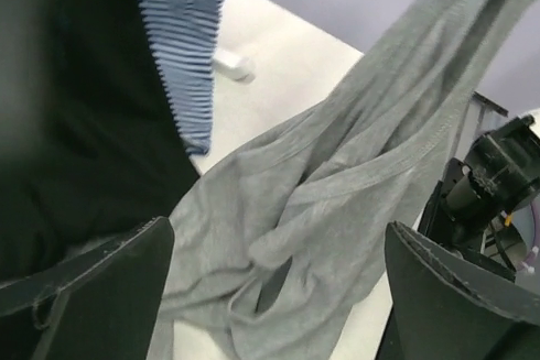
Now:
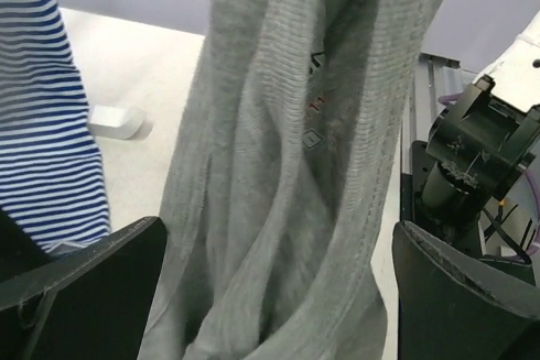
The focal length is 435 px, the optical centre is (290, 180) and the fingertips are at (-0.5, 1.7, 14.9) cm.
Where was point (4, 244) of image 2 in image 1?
[160, 114]
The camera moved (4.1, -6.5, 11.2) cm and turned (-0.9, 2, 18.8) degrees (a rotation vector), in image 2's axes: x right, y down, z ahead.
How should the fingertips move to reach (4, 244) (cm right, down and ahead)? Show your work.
Same point in image 1: (160, 114)
Lens distortion: small
Without the rotation = (160, 114) rotated by (0.9, -2, -18.8) degrees = (128, 155)
Shift in x = 128 - 4 = 124 px
Pixels from centre = 128 - 290 = -162 px
Depth = (focal length * move right - pixels from centre * move ahead) / shift = (435 * 4.1 - (-162) * 11.2) / 124 = (1783.5 - (-1814.4)) / 124 = 3597.9 / 124 = 29.0 cm
Right of the camera ≈ -19.3 cm
Down from the camera ≈ 4.4 cm
Offset = (right, down, depth) - fingertips = (-19.3, 4.4, 29.0) - (-0.5, 1.7, 14.9) = (-18.8, 2.7, 14.1) cm
If I closed now, would that point be between the fingertips? no
